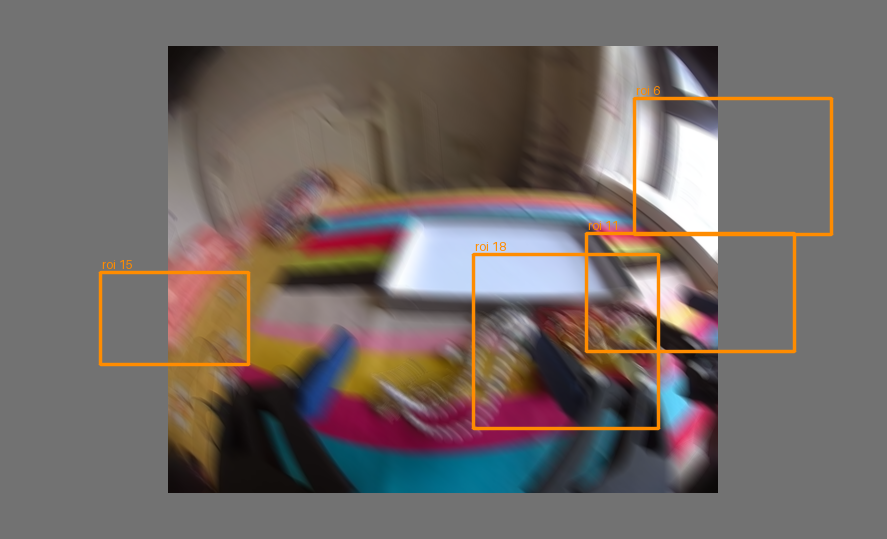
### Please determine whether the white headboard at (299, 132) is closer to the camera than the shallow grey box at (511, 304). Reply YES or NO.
NO

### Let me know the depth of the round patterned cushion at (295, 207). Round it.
I'd say 64 centimeters.

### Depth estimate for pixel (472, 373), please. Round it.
Around 15 centimeters.

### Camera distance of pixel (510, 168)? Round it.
Pixel (510, 168) sits about 100 centimeters away.

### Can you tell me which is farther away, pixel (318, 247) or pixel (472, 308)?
It would be pixel (318, 247).

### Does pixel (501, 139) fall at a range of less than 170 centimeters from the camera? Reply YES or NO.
YES

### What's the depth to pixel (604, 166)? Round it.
Depth: 51 centimeters.

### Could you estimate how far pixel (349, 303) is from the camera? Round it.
It's roughly 23 centimeters from the lens.

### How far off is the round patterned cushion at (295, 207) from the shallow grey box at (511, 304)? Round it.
Roughly 82 centimeters in a straight line.

